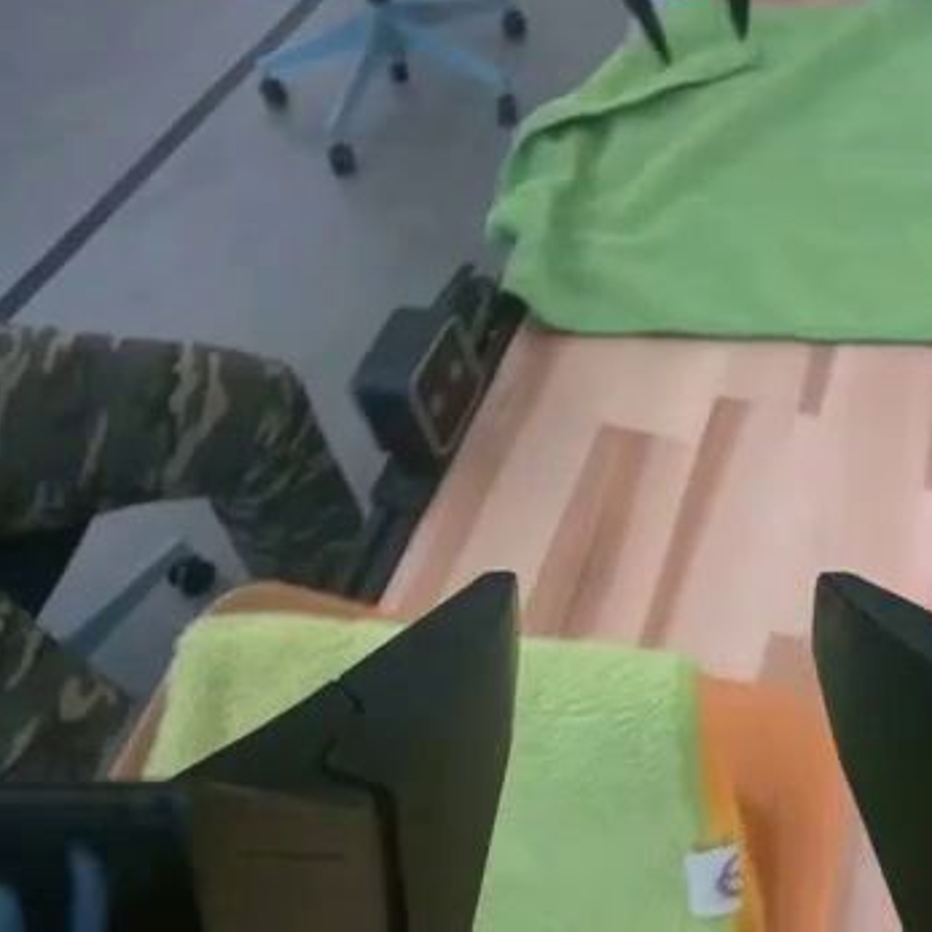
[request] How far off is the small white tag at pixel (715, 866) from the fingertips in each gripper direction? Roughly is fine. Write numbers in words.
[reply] two centimetres to the right / eleven centimetres down / seven centimetres forward
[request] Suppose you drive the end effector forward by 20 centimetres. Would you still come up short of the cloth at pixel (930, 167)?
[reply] yes
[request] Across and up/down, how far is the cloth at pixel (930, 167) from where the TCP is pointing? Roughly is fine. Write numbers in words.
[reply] seventeen centimetres to the right / four centimetres up
